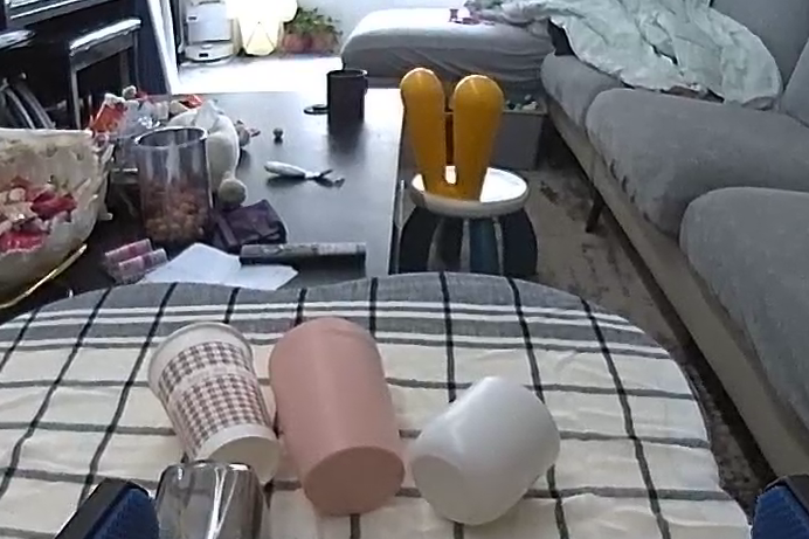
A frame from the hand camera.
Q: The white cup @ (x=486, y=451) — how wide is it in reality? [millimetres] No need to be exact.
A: 84 millimeters
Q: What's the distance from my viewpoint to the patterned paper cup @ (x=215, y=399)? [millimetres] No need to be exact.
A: 397 millimeters
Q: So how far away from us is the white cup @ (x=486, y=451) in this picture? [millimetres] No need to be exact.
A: 371 millimeters
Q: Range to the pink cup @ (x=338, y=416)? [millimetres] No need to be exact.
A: 389 millimeters
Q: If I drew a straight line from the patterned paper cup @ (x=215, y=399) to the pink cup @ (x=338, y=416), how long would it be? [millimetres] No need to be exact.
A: 75 millimeters
